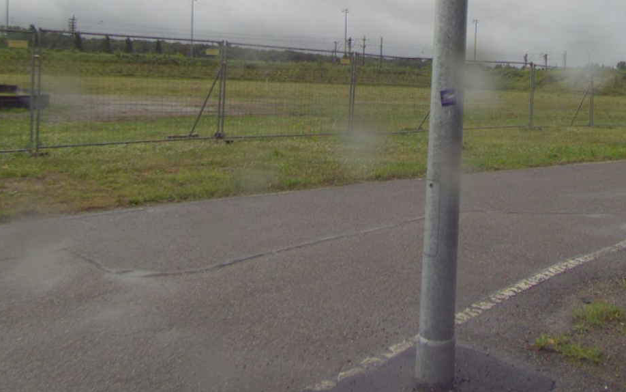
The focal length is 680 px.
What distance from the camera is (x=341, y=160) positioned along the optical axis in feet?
34.0

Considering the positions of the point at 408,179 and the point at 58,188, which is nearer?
the point at 58,188

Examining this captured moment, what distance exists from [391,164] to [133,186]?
3.88 meters

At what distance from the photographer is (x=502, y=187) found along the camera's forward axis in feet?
28.8

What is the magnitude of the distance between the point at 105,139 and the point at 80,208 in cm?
703

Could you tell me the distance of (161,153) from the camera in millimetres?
10970

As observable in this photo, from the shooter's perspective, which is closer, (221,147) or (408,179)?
(408,179)

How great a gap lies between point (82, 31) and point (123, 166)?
324cm

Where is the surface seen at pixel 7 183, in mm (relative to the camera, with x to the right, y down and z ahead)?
(-3494, -165, 8234)

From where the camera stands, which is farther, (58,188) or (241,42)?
(241,42)

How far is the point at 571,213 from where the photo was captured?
7466mm

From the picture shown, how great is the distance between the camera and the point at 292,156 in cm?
1050

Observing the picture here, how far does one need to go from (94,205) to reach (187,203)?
0.88 metres

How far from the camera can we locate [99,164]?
9909mm

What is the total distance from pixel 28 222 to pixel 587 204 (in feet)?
19.8

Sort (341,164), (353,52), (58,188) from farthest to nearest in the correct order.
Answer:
(353,52), (341,164), (58,188)

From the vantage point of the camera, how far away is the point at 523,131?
18.6 m

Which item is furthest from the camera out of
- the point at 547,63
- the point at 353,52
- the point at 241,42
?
the point at 547,63

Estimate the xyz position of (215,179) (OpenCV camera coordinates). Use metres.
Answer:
(-1.15, -0.20, 8.30)

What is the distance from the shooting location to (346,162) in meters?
10.2

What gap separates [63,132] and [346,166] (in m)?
8.11

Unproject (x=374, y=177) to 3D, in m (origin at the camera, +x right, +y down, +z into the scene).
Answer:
(0.83, -0.23, 8.99)

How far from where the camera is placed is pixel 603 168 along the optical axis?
11072 millimetres
